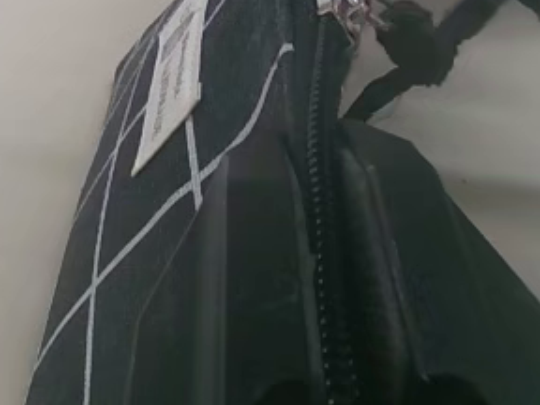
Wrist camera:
Calculate the distance from the surface at column 327, row 167 to the surface at column 315, row 299. (in centimeters) Number only.
2.0
What distance separates the surface at column 344, row 334 from the surface at column 464, row 173? (in centimeters) Number only.
16.5
By how much does the camera's distance to the surface at column 464, row 173 exceed its distance to the surface at column 344, row 334? (in centimeters) Number only.
15.5
please estimate depth for the surface at column 424, row 270
(in centimeters) Number only.
6.6
If you measured from the camera, would the surface at column 167, row 115 or the surface at column 135, row 372 be closer?
surface at column 135, row 372
How far apart are the surface at column 167, row 115 and the surface at column 135, row 372 in real space, point to point? (in centimeters) Number only.
9.4
Is the surface at column 315, row 299 at less than 10 cm from the camera?
Yes
I'd like the distance from the camera to the surface at column 327, row 167. (in centimeters) Number only.
8.2
